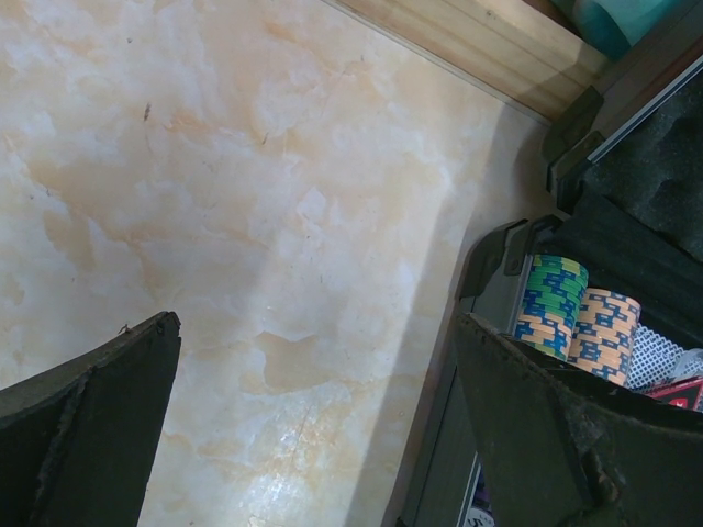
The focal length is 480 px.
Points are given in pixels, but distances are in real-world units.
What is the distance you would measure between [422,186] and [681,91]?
0.406 ft

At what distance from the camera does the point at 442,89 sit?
28.8 centimetres

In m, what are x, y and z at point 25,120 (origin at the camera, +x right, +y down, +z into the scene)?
(-0.137, -0.060, 0.187)

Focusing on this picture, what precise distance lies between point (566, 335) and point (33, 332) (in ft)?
0.808

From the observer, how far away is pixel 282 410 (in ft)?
0.738

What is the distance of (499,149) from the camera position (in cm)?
30.4

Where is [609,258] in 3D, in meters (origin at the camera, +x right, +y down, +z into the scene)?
(0.135, -0.003, 0.260)

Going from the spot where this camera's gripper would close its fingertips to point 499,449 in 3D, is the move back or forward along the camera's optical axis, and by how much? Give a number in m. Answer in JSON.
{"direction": "back", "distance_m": 0.034}

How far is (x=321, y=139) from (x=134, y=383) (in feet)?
0.567

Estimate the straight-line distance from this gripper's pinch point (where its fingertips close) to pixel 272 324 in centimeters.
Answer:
8.3

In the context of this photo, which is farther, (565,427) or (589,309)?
(589,309)

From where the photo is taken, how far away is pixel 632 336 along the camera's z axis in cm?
27.1

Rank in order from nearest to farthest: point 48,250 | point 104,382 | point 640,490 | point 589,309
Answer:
point 640,490 → point 104,382 → point 48,250 → point 589,309

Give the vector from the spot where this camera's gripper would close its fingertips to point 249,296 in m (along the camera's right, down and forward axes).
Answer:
(-0.037, -0.003, 0.075)

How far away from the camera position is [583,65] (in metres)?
0.267

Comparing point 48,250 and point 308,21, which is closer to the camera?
point 48,250

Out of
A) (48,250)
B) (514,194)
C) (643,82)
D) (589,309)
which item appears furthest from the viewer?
(514,194)

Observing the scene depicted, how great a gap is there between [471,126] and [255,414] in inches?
8.22

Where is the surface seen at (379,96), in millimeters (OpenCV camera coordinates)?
(15, -94, 268)

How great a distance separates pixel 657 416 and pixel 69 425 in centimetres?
9.6

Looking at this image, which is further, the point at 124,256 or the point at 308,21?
the point at 308,21

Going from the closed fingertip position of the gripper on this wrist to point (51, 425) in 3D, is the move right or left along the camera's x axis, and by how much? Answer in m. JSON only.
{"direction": "left", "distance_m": 0.037}

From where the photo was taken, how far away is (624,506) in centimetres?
7.0

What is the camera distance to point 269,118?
0.778ft

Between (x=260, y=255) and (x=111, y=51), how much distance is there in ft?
0.377

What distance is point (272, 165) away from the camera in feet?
0.772

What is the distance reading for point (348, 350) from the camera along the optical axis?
9.60 inches
